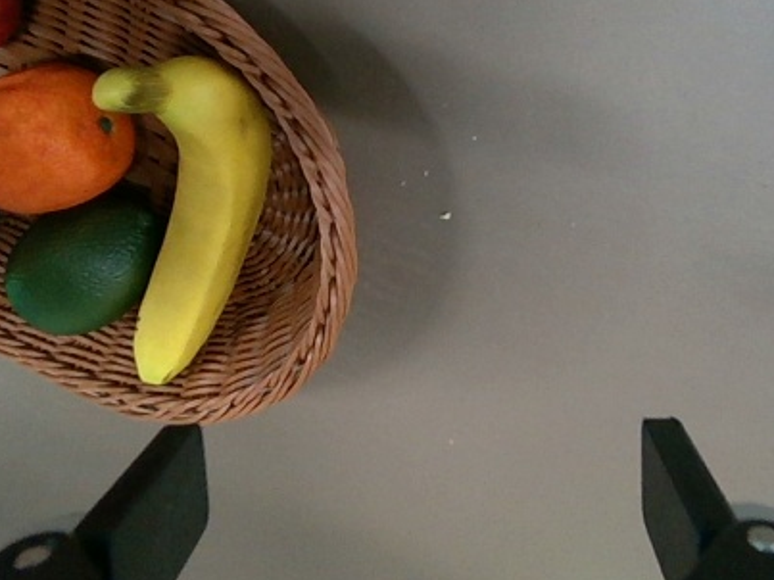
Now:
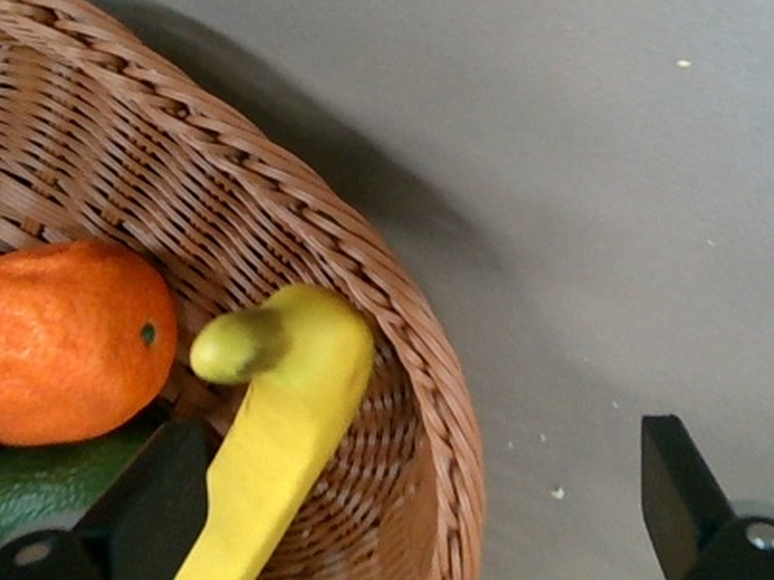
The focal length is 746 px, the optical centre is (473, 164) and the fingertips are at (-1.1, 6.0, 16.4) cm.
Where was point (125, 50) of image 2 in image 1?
out of view
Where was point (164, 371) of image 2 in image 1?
[127, 154]
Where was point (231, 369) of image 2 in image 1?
[119, 101]
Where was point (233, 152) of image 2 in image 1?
out of view
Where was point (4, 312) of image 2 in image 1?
out of view
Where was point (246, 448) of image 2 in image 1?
[187, 194]
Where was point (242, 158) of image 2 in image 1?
out of view
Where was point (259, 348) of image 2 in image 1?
[139, 86]
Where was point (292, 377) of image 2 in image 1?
[182, 115]
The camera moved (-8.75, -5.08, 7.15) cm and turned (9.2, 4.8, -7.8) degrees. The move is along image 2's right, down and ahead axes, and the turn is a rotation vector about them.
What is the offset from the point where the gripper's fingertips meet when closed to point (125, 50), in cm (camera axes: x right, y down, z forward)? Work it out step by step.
In image 1: out of view, so can't triangulate
Estimated depth: about 22.5 cm
Right of the camera = (x - centre x) * depth / focal length = (125 - 473) * 22.5 / 746 = -10.5 cm
Down from the camera = (y - centre y) * depth / focal length = (50 - 164) * 22.5 / 746 = -3.4 cm
Offset = (right, down, depth) - fingertips = (-10.5, -3.4, 22.5) - (-1.1, 6.0, 16.4) = (-9.4, -9.4, 6.1) cm
If I closed now, would that point be between the fingertips? no
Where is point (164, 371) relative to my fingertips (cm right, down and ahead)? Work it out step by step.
In image 1: (127, 154)
Lens distortion: small
Without the rotation = (127, 154) rotated by (-9.2, -4.8, 7.8) degrees = (42, 223)
Shift in y = 223 - 371 = -148 px
Pixels from centre = 223 - 164 = 59 px
Depth = (focal length * move down - pixels from centre * move ahead) / shift = (746 * (-5.08) - 59 * 7.15) / (-148) = (-3789.68 - 421.85) / (-148) = -4211.53 / (-148) = 28.5 cm
Right of the camera: about -11.9 cm
Down from the camera: about 8.0 cm
Offset = (right, down, depth) - fingertips = (-11.9, 8.0, 28.5) - (-1.1, 6.0, 16.4) = (-10.8, 2.0, 12.1) cm
If I closed now, would that point be between the fingertips? no
